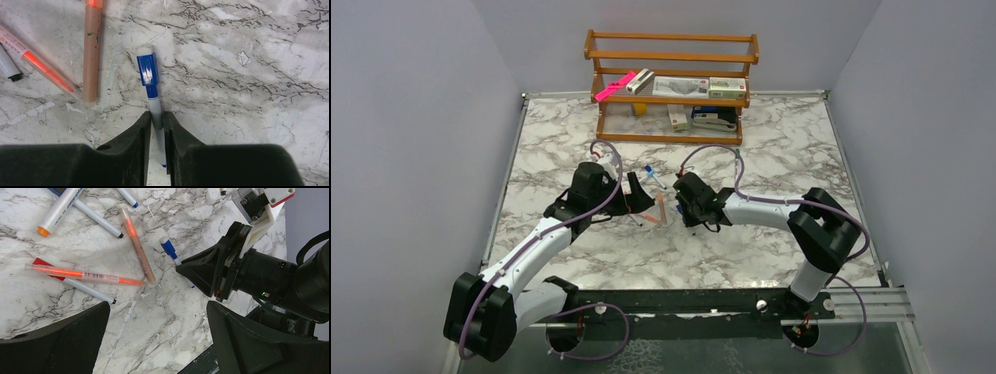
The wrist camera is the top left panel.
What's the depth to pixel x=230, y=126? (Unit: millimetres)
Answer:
roughly 149 millimetres
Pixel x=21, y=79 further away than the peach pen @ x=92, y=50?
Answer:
yes
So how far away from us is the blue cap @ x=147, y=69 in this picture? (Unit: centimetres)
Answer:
roughly 12.9 centimetres
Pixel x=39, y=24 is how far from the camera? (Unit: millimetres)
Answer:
roughly 137 millimetres
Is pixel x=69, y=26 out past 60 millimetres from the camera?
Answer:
yes
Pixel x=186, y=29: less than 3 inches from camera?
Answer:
no
